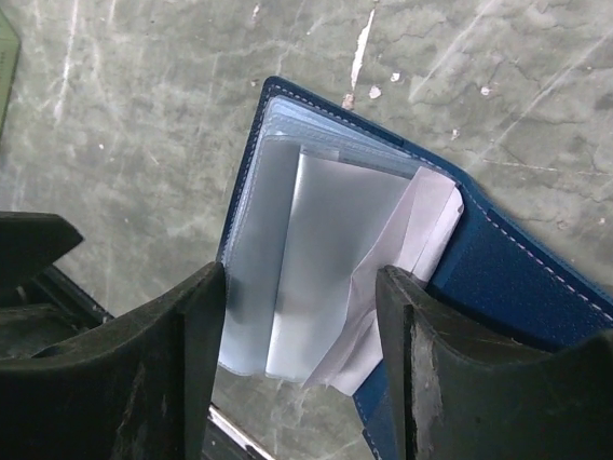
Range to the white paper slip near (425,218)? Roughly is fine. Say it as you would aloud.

five inches

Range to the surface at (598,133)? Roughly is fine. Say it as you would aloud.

four inches

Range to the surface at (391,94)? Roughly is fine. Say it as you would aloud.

five inches

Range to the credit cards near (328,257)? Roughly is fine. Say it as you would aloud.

six inches

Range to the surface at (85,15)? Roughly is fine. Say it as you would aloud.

nine inches

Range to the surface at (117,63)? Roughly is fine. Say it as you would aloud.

nine inches

